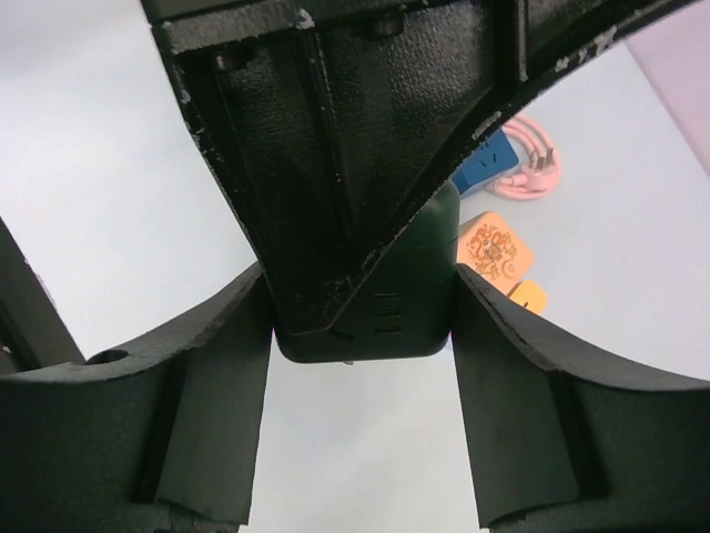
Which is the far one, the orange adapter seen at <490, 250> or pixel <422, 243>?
Probably the orange adapter seen at <490, 250>.
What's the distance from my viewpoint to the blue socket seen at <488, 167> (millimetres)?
Its depth is about 349mm.
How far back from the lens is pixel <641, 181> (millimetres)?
514mm, roughly.
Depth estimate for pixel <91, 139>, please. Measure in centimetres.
Its depth is about 34.3cm.
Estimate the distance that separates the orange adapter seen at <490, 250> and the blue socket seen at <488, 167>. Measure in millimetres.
Roughly 69mm.
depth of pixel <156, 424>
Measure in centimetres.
Somewhere near 6.7cm.
